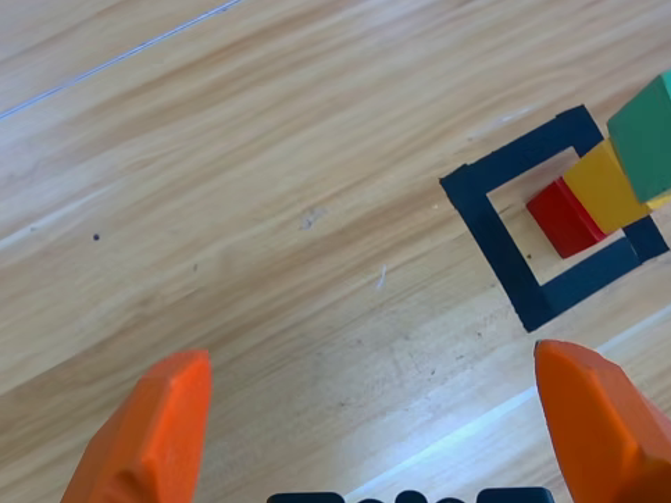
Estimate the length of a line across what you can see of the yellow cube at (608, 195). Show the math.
True span ≈ 3.9 cm
Opposite edges: (585, 157), (626, 224)
Span in the image = √((626 - 585)² + (224 - 157)²) = 79 px
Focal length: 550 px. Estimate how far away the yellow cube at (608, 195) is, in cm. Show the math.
Distance = focal length × true span / span in the image = 550 × 3.9 / 79 = 27.2 cm
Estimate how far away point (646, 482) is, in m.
0.095
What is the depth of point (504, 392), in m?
0.311
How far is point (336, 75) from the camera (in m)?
0.324
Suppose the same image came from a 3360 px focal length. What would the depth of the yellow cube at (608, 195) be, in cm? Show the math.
Distance = focal length × true span / span in the image = 3360 × 3.9 / 79 = 165.9 cm
